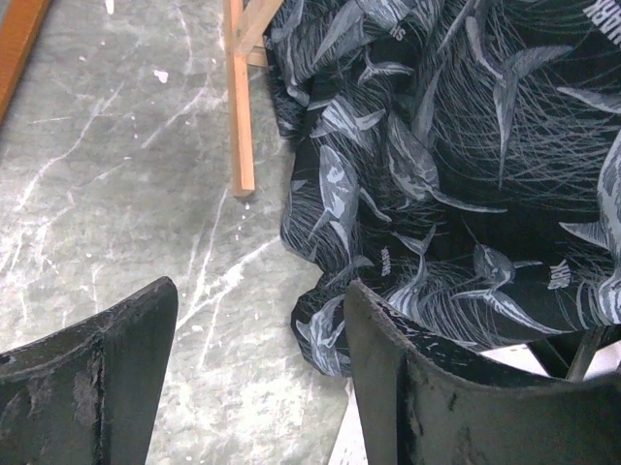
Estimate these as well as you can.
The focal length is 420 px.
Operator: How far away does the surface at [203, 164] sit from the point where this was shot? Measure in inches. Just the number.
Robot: 14.1
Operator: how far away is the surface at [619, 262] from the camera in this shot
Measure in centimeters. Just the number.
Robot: 18.7
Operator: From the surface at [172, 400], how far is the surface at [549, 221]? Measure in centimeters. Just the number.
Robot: 27.9
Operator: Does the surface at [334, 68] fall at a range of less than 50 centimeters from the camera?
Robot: yes
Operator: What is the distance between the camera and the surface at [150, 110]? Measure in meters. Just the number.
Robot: 0.344
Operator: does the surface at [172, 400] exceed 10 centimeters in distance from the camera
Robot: yes
